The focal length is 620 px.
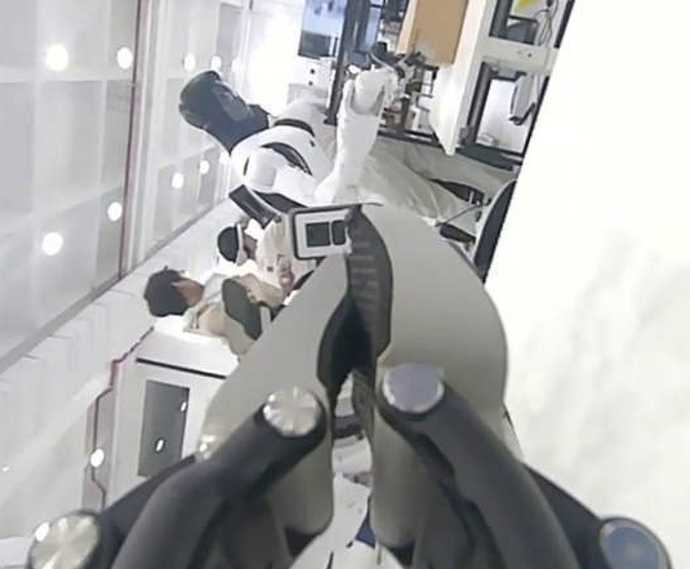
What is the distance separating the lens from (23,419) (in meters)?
4.350

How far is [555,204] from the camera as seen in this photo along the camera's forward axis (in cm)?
50.5

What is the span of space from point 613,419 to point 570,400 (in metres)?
0.062

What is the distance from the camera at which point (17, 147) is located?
3.853 metres

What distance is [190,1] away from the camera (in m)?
4.917

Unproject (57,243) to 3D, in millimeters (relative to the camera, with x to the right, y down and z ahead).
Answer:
(-2139, -327, 4478)

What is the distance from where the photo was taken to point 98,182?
4.599 m

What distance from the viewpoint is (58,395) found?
15.270ft

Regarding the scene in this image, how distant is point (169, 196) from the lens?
5.616m

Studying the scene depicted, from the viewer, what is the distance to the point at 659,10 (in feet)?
1.214

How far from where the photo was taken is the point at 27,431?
442.4 cm

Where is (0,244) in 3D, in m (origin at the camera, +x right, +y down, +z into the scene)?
(-2.262, -0.278, 3.940)

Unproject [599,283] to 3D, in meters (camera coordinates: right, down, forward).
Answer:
(0.176, -0.002, 0.389)
